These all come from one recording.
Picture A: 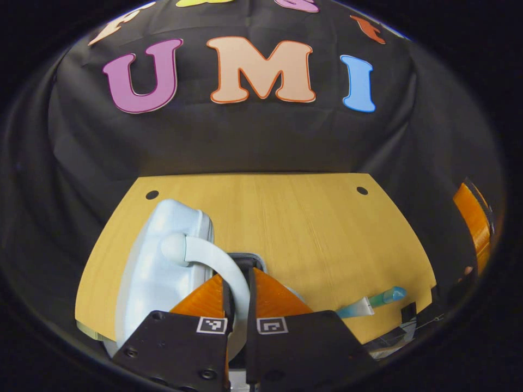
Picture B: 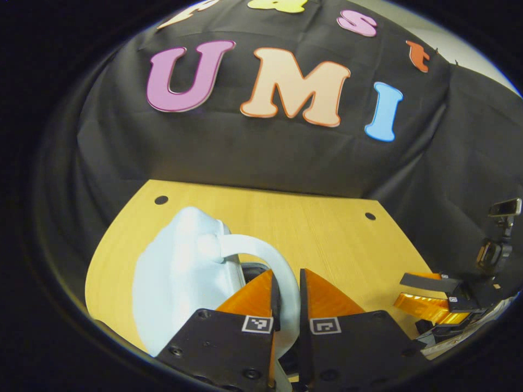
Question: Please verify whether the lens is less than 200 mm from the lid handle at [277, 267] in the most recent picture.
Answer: yes

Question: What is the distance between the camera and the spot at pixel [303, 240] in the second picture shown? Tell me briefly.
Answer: 498 mm, roughly.

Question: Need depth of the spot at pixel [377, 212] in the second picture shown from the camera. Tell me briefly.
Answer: Somewhere near 665 mm.

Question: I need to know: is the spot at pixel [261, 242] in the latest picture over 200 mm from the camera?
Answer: no

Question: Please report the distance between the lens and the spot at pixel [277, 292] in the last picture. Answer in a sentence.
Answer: Its depth is about 95 mm.

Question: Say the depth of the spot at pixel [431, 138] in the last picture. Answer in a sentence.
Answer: The depth is 509 mm.

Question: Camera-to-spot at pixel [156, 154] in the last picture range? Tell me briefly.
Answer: Looks like 572 mm.

